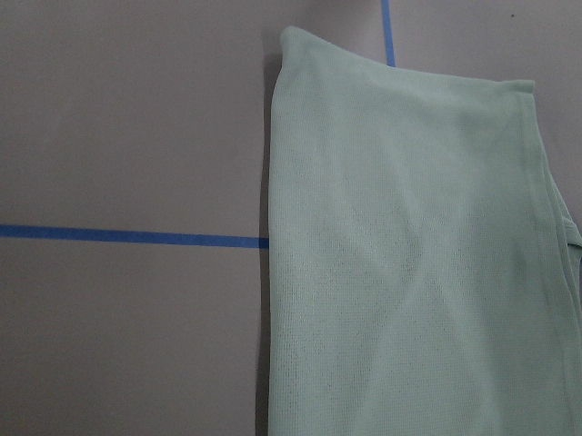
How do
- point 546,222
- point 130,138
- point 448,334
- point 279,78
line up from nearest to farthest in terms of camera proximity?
point 130,138, point 448,334, point 279,78, point 546,222

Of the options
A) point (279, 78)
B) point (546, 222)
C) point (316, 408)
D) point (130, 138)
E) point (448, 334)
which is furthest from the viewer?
point (546, 222)

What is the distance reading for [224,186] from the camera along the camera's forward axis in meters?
0.382

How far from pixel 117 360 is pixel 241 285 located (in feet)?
0.362

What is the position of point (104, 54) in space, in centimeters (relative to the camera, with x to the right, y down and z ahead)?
(-17.2, -15.3, 38.8)

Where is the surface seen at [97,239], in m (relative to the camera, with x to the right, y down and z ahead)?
(-0.157, 0.015, 0.342)

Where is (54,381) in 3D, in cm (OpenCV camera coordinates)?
(-17.4, 11.8, 30.8)

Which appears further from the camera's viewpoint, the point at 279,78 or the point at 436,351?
the point at 279,78

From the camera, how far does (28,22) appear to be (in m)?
0.378

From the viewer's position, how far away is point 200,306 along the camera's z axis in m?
0.348

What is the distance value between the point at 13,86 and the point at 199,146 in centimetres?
16.3

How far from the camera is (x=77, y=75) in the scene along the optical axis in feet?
1.232

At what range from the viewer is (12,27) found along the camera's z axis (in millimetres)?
373

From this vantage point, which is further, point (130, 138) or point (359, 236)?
point (359, 236)

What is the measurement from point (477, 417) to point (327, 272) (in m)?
0.190

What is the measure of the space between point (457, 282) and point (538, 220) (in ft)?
0.430

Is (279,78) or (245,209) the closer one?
(245,209)

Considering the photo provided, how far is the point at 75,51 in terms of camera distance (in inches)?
15.01

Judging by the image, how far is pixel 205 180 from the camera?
1.242ft

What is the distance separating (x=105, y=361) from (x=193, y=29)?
31.5 centimetres

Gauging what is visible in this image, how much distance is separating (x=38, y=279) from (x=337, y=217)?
0.834 ft

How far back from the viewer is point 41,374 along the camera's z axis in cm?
30.7

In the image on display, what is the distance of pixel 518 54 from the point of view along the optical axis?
0.529 m
